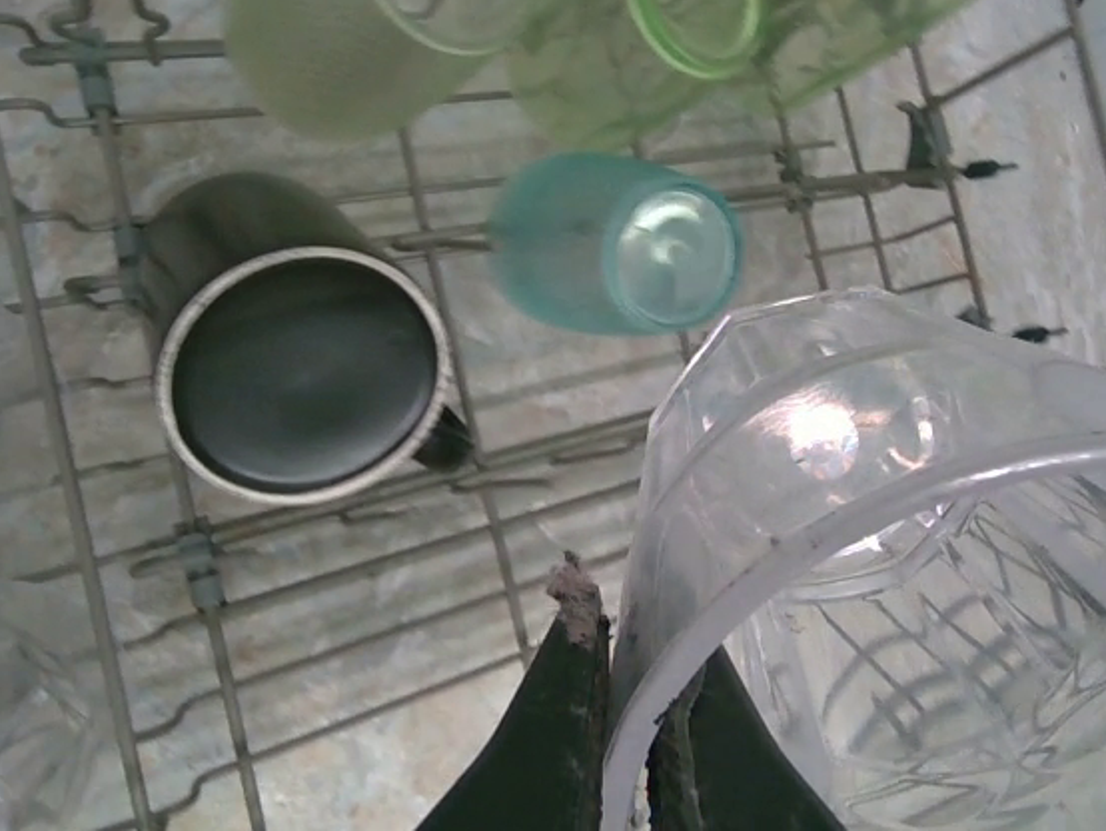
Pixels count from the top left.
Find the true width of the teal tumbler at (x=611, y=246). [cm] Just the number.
6.3
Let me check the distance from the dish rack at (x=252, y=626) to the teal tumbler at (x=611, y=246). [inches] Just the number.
8.3
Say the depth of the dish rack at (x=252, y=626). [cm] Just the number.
31.3
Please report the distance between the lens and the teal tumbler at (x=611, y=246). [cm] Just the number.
25.9
